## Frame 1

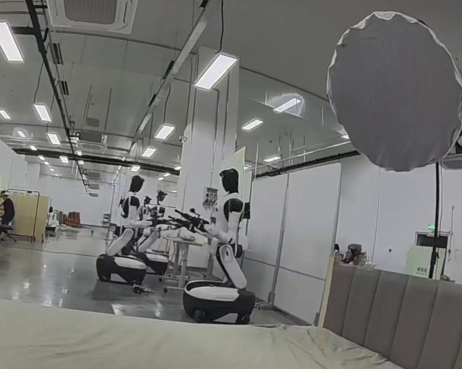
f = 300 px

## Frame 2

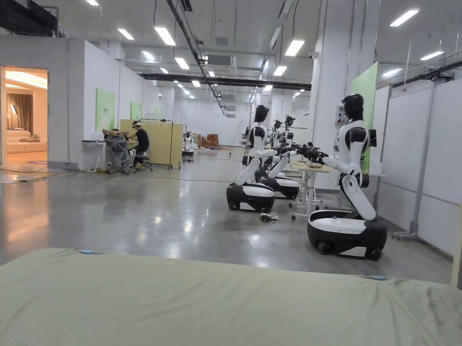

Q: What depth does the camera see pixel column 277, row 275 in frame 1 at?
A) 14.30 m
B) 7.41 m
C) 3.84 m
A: C
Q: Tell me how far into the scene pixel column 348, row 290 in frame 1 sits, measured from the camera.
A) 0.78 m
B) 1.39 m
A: B
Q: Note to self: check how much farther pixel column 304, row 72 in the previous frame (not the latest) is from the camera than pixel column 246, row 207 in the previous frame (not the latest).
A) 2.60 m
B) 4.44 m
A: B
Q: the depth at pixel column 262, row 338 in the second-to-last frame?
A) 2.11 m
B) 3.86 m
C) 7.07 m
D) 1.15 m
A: D
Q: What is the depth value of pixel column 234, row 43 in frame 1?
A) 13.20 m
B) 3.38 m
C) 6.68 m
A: C
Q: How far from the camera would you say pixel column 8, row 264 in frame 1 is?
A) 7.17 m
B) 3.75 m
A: B
